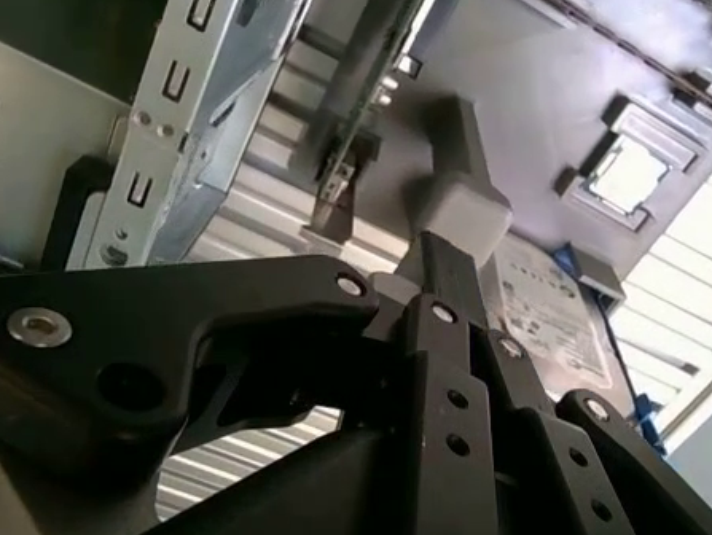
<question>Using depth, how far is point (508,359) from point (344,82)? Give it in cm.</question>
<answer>Approximately 26.0 cm.</answer>
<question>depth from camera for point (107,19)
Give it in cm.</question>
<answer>Approximately 25.3 cm.</answer>
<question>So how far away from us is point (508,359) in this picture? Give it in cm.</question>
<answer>Approximately 11.8 cm.</answer>
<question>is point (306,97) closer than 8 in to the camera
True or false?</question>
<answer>False.</answer>
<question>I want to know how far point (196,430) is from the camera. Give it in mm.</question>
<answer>Approximately 95 mm.</answer>
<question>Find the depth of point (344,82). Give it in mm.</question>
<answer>Approximately 347 mm.</answer>
